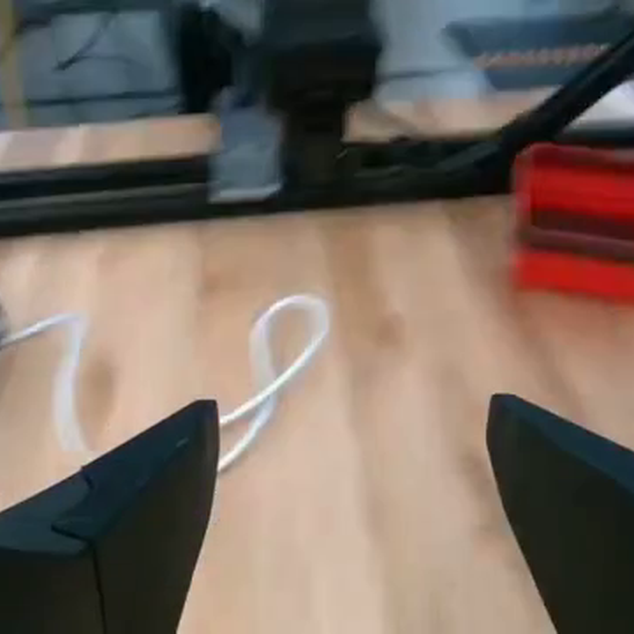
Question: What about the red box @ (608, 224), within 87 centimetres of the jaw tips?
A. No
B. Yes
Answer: B.

